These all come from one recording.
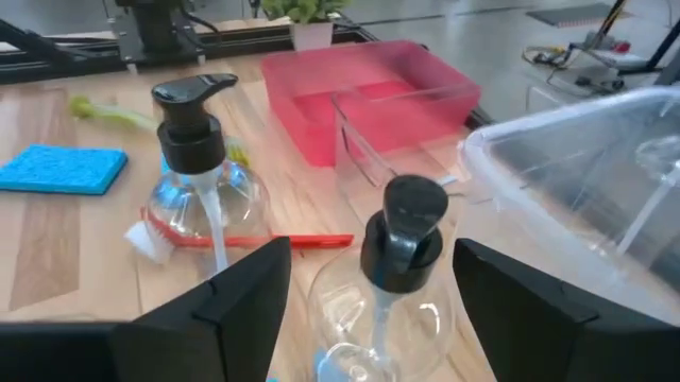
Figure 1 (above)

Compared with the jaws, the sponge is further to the left in the image.
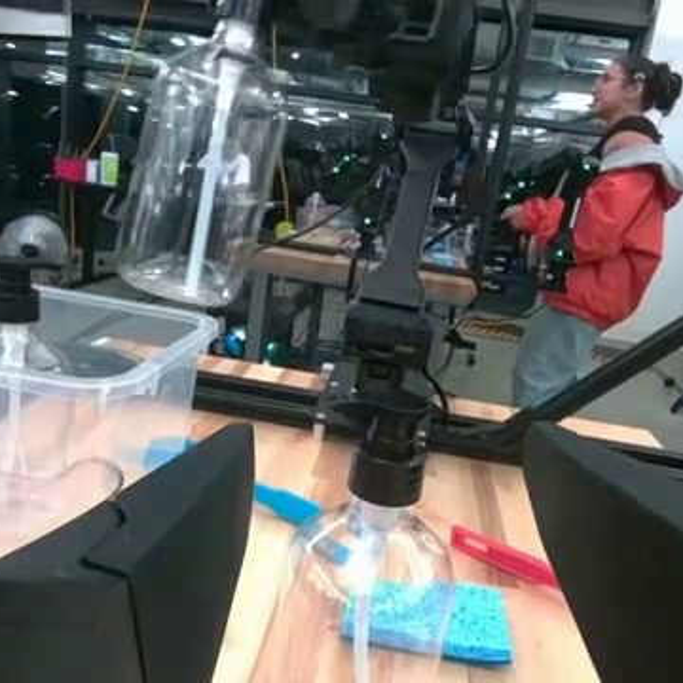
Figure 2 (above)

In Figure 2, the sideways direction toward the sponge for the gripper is right.
